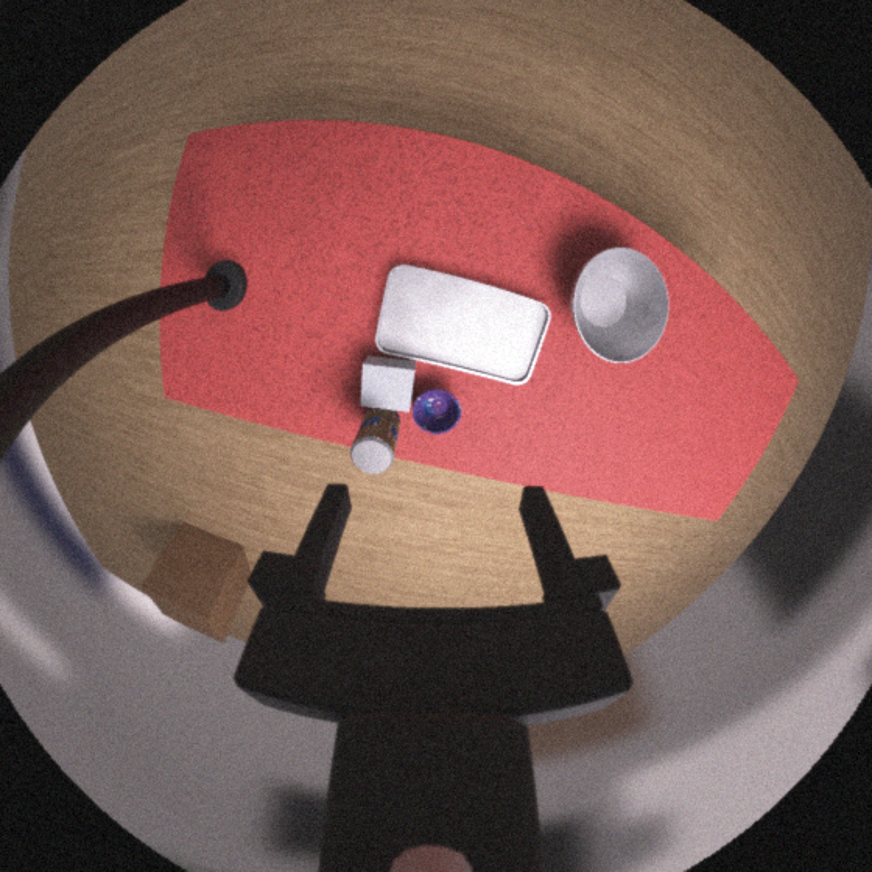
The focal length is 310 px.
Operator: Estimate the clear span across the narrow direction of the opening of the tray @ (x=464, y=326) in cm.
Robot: Approx. 13.6 cm
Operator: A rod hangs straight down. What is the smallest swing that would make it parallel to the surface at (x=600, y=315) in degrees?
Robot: Approx. 90 deg
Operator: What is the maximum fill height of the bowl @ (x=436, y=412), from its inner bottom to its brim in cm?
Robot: Approx. 3.1 cm
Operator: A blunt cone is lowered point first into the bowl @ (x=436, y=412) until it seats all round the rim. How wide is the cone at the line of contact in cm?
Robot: Approx. 7.2 cm
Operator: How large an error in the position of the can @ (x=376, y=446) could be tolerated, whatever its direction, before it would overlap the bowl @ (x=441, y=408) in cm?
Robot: Approx. 2.8 cm
